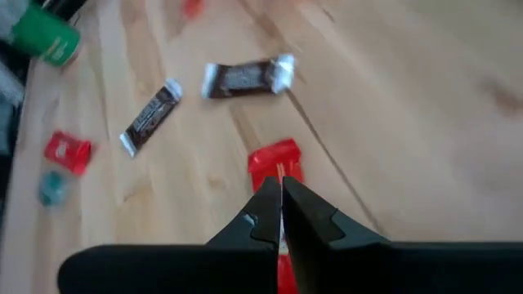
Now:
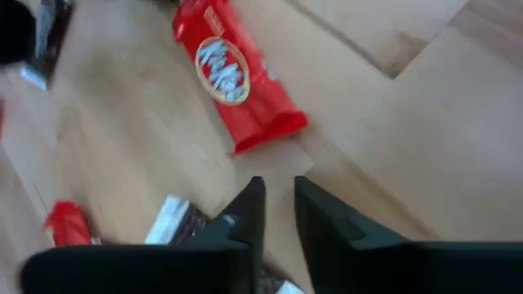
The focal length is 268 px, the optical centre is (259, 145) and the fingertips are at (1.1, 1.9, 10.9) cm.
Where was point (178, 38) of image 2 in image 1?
[249, 170]
